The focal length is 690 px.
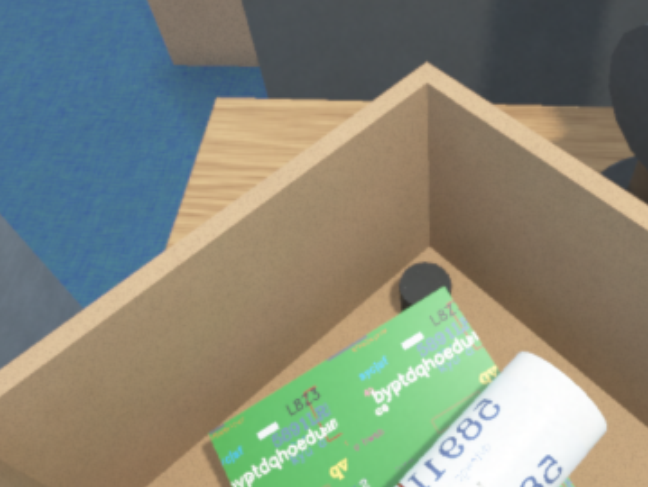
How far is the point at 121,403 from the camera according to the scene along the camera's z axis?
1.206ft

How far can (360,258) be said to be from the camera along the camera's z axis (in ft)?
1.467

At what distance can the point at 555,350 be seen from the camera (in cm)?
45.4

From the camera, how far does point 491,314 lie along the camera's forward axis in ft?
1.555

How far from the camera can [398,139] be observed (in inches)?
15.27

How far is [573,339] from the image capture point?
42.5cm

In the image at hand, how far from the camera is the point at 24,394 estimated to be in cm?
31.2

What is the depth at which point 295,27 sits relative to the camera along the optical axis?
0.731 meters
